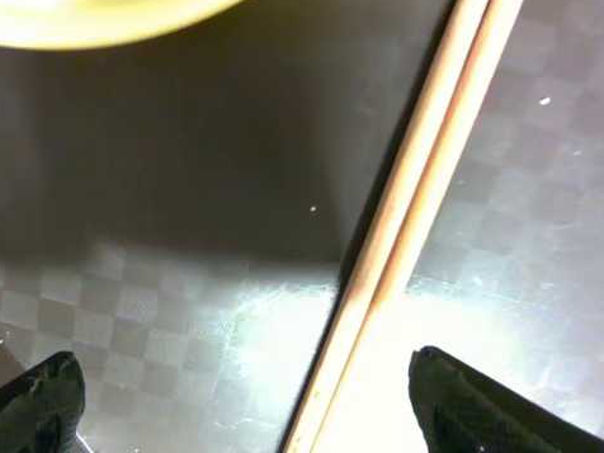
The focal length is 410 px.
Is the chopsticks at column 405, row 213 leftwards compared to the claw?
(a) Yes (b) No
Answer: (b)
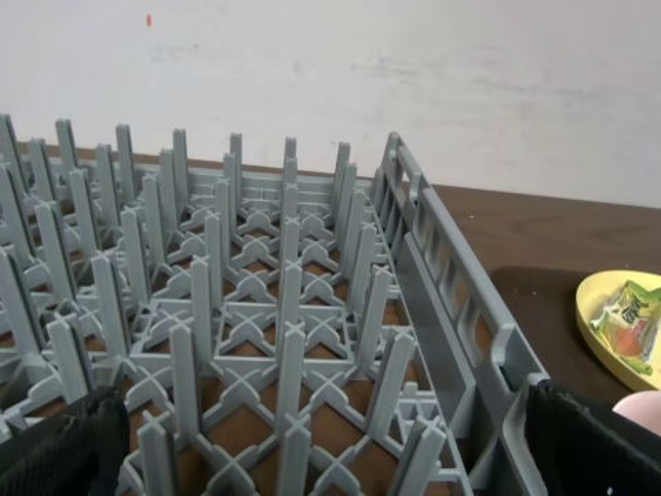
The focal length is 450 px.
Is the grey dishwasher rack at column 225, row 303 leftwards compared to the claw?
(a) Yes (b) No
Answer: (a)
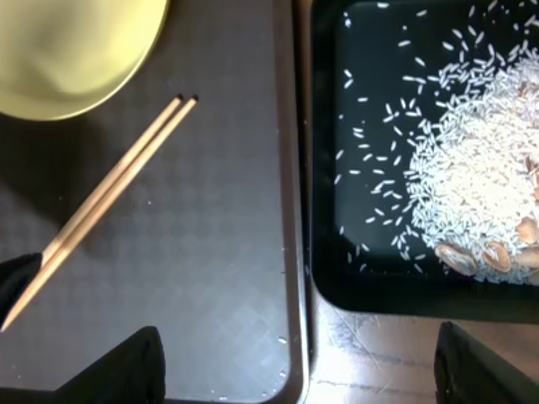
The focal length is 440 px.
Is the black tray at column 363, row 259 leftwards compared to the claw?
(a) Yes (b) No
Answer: (b)
